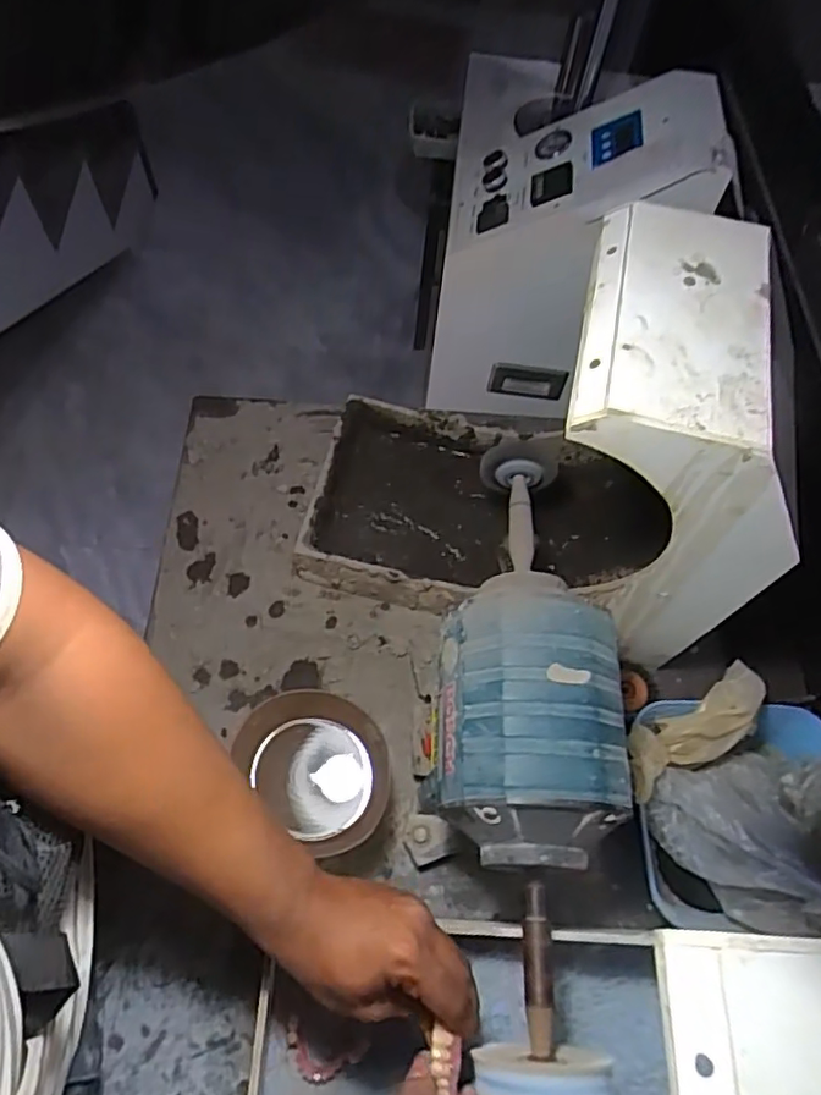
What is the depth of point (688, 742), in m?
0.57
